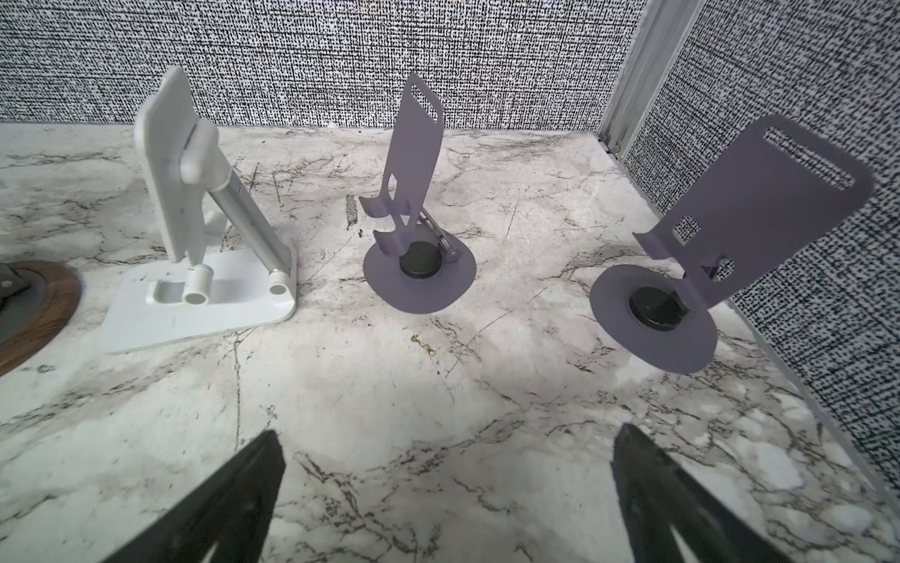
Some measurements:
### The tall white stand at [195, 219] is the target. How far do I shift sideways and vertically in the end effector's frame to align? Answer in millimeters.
123 mm to the left, 35 mm up

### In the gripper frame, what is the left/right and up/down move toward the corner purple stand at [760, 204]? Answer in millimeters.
158 mm to the right, 45 mm up

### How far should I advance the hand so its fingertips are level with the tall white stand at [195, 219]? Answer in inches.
4 in

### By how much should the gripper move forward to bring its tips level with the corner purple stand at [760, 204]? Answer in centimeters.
9 cm

